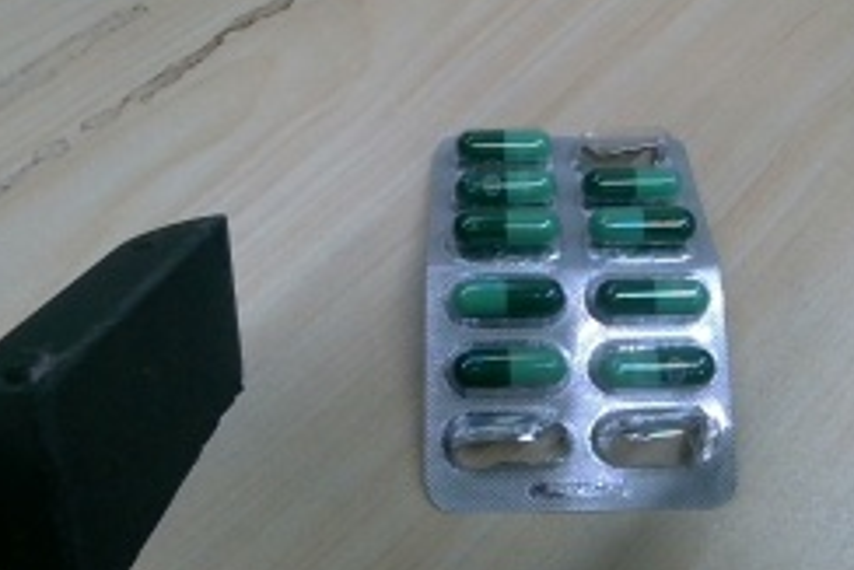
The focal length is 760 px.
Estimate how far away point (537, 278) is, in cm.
15.2
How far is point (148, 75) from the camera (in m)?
0.186
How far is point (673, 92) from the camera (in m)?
0.189
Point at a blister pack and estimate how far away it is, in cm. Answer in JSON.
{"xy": [575, 344], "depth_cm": 14.8}
